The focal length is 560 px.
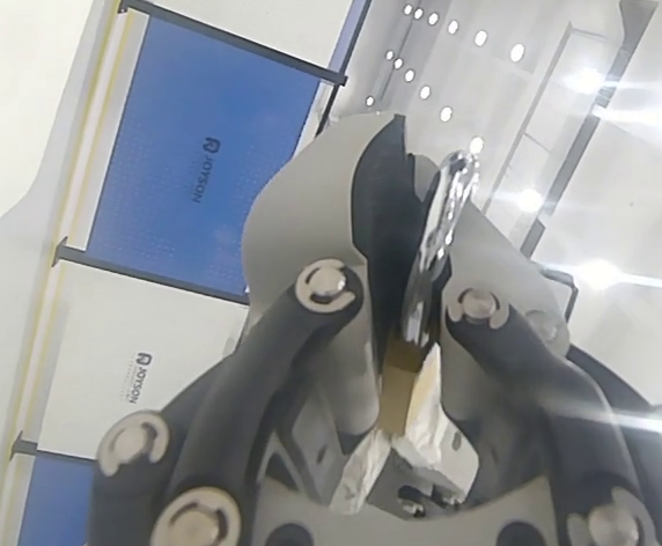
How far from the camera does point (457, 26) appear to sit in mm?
8400

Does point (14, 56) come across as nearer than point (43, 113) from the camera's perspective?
Yes

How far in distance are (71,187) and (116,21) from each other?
0.986 m

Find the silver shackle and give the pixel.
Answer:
(447, 205)

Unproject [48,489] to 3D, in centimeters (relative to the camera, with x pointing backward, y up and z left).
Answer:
(-425.5, -143.0, 187.6)

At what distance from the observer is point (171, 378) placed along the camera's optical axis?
12.839 feet

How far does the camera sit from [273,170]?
10.636 feet

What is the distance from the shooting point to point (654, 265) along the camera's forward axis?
488.0 cm

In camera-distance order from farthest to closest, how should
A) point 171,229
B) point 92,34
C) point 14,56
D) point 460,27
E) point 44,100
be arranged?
point 460,27 > point 171,229 > point 92,34 > point 44,100 > point 14,56

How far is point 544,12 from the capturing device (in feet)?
21.775

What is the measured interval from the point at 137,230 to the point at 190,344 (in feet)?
2.667

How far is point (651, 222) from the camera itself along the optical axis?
494.2 cm

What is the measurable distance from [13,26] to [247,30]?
270.3 cm

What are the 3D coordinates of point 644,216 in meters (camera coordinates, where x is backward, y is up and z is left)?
(-4.939, 0.492, -2.999)

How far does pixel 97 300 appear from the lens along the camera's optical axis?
364.1cm

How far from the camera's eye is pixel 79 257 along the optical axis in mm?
3500

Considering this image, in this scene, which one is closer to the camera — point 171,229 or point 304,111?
point 304,111

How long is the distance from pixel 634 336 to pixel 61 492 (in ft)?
15.764
